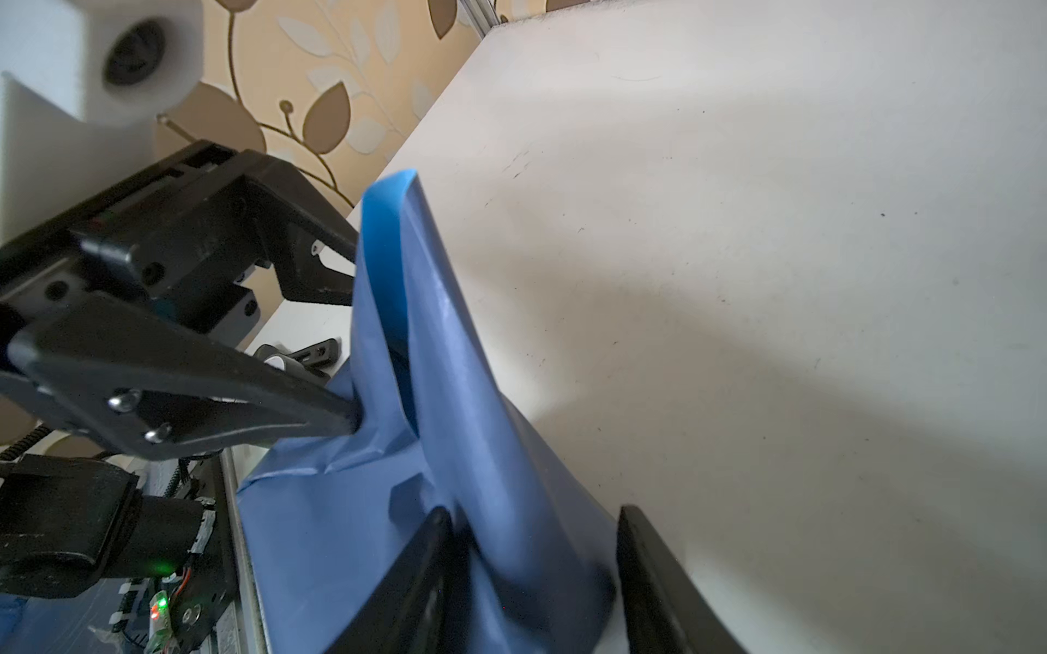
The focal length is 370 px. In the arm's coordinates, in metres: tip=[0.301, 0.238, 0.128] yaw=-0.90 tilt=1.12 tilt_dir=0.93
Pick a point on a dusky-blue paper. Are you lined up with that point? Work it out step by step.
Dusky-blue paper: pixel (449, 405)
Where the gripper would land if lowered vertically: (530, 527)
Offset right in the image ≈ -0.003 m
Offset up in the image ≈ 0.020 m
Image right, in the arm's axes = (cos(yaw), sin(yaw)) = (cos(-0.90), sin(-0.90)) = (0.622, -0.783)
Image up, in the arm's axes = (-sin(yaw), cos(yaw)) = (0.783, 0.622)
Move = offset right × image right + offset up × image up = -0.003 × (0.622, -0.783) + 0.020 × (0.783, 0.622) = (0.014, 0.015) m
Target = tip + move = (0.301, 0.238) + (0.014, 0.015) = (0.315, 0.253) m
Length of the move = √(0.014² + 0.015²) = 0.021 m
Lined up (within 0.02 m)? 0.021 ≥ 0.02, so no
